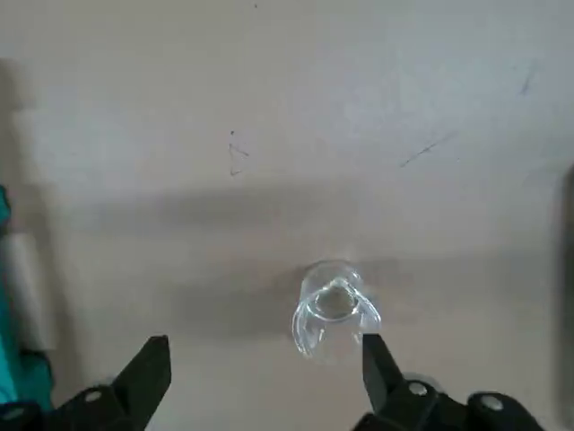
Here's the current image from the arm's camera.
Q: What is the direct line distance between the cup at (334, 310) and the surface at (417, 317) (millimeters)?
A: 60 mm
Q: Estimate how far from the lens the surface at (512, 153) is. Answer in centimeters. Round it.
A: 23 cm
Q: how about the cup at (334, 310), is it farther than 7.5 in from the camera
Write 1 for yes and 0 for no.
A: 1
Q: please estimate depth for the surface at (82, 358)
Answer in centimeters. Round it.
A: 29 cm
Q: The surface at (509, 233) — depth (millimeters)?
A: 235 mm
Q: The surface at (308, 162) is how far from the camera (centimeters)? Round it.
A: 24 cm
